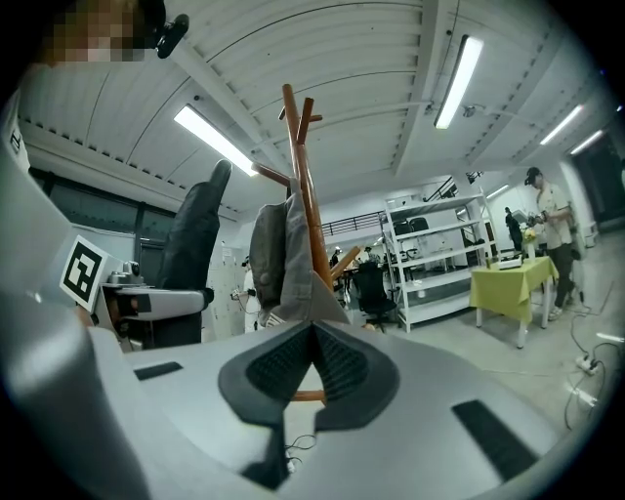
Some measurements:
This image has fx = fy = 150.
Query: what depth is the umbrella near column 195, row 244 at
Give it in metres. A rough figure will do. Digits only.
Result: 0.15
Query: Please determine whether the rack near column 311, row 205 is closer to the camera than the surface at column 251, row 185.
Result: Yep
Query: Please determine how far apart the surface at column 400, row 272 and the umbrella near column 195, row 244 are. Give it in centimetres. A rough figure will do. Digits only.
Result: 222
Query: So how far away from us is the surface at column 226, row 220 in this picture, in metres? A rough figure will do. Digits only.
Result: 3.17
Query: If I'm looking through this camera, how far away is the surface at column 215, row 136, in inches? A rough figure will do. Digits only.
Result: 41
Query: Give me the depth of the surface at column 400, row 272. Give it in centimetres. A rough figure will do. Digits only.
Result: 187
